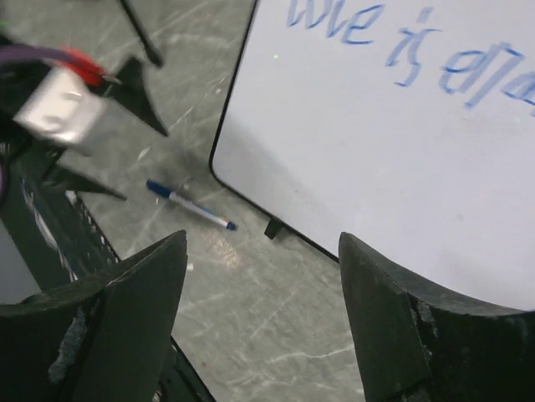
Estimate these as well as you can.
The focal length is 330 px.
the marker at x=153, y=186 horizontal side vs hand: Left.
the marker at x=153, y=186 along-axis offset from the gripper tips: 8.7 in.
